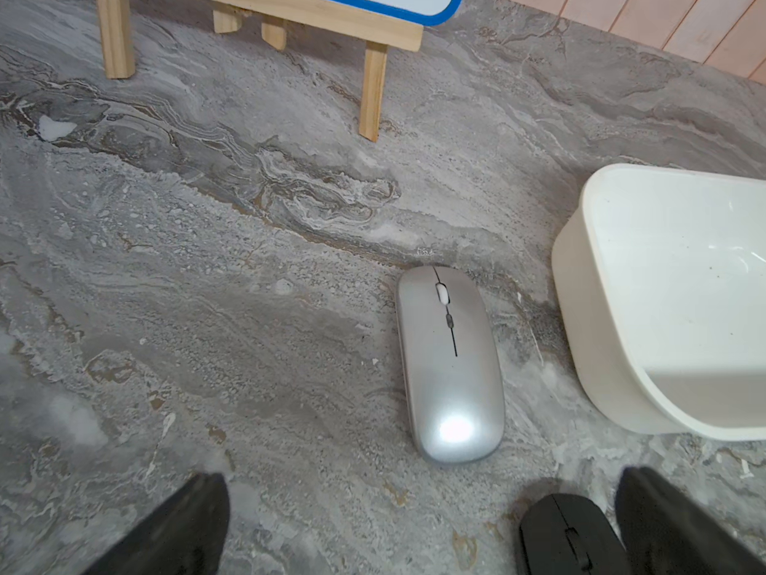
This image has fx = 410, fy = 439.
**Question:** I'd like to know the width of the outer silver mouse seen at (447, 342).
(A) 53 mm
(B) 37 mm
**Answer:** (A) 53 mm

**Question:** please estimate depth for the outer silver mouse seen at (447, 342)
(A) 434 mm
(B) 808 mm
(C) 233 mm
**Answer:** (C) 233 mm

